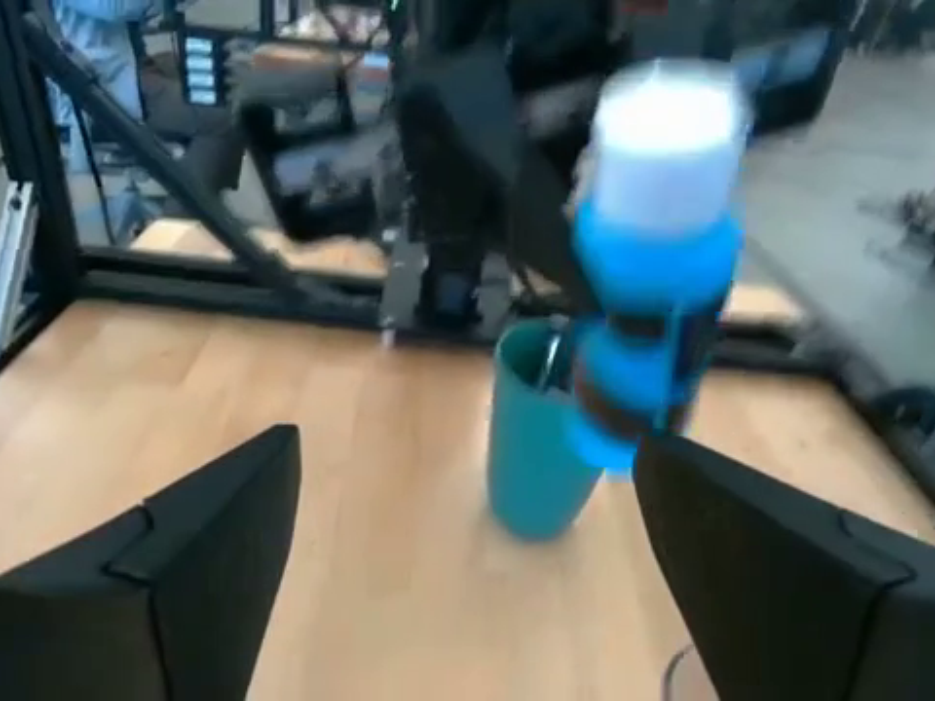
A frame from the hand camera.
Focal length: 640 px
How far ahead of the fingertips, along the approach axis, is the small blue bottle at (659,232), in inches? 1 inch.
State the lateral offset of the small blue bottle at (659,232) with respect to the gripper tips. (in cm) Right: 4 centimeters.
